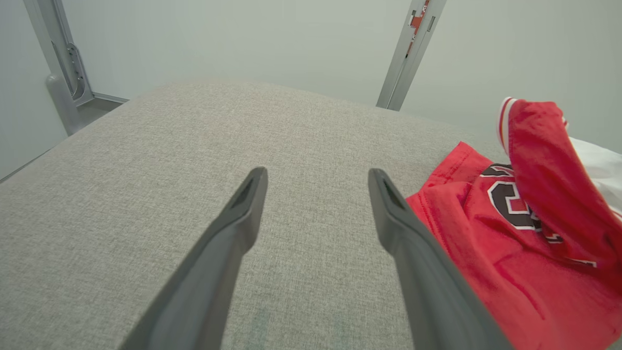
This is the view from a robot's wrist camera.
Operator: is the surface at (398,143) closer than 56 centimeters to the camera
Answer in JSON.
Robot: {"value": true}
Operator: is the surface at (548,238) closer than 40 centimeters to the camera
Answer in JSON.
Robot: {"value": true}
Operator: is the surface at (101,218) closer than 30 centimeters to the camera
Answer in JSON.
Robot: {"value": true}
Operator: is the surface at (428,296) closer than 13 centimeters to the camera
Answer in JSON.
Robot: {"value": true}
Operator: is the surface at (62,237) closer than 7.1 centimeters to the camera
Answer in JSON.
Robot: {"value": false}
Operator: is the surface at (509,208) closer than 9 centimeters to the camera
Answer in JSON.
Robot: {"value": false}
